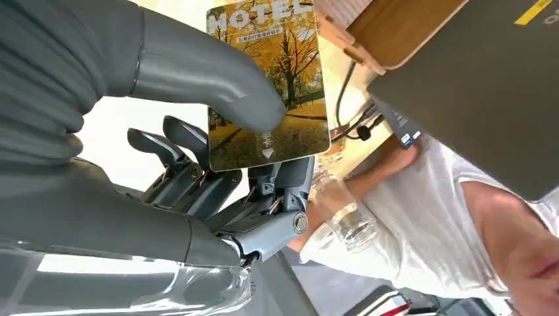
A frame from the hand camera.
Input: Now find how far the point at (x=424, y=111) is from the point at (x=408, y=160). (Unit: cm) A rough figure will do. Spell it out.
Output: Thirty centimetres
Input: Is the point at (x=424, y=111) or is the point at (x=348, y=199) the farther one from the camera?
Output: The point at (x=348, y=199)
Input: Please compare the point at (x=455, y=80) and the point at (x=536, y=240) and say which is nearer to the camera.
Output: The point at (x=455, y=80)
Input: How far away from the viewer does the point at (x=476, y=87) sit? (Unit: cm) A rough figure will do. Spell it out.
Output: Twenty-eight centimetres
Input: camera to the point at (x=408, y=160) distance pls
(Unit: cm) A rough figure will do. Spell it out.
Output: Fifty-eight centimetres
Input: How far away does the point at (x=373, y=189) sit from the point where this was shot? (Unit: cm) A rough figure will do. Spell it out.
Output: Fifty-nine centimetres
